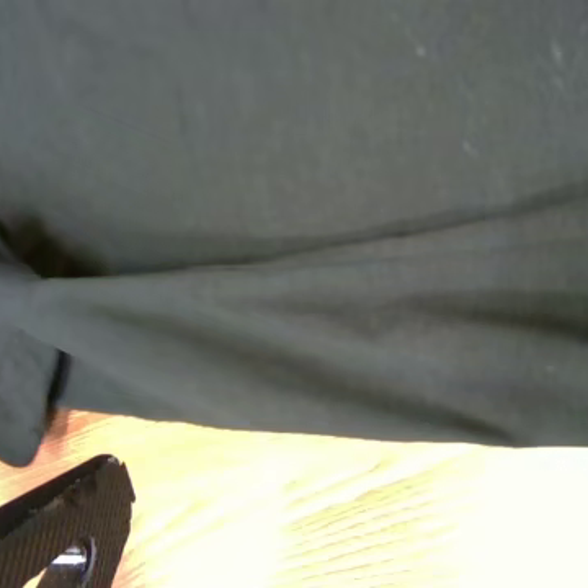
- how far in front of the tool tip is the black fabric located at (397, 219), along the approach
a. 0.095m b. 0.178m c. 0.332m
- b. 0.178m
